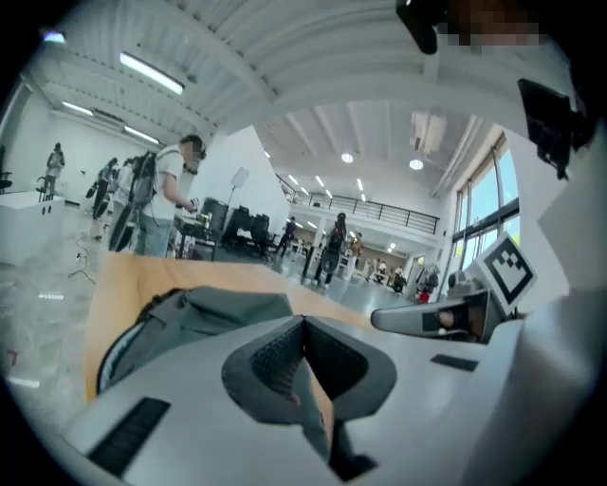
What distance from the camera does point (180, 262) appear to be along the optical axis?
0.61m

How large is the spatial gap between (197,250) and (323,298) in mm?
2664

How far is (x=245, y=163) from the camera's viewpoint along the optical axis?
358.3 centimetres

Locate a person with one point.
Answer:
(171, 204)

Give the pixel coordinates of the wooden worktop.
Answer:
(122, 275)

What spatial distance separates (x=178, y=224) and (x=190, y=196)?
4.478ft

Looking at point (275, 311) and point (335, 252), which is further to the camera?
point (335, 252)

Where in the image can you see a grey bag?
(204, 318)

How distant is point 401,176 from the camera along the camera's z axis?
5188 millimetres

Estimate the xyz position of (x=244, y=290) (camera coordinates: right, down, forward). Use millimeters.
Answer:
(-262, 213, 614)

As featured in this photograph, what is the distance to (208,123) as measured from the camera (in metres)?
2.28

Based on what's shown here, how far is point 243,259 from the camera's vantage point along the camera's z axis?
10.365 feet

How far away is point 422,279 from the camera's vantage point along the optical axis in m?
4.09

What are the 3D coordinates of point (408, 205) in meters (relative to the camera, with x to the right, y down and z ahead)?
(4.580, -1.679, 5.170)

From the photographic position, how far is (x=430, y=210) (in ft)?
15.46

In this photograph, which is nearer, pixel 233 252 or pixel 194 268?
pixel 194 268

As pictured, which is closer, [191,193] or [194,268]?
[194,268]

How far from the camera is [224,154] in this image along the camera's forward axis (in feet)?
9.18

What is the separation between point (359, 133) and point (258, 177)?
14.674 feet

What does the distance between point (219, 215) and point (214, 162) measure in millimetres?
1226
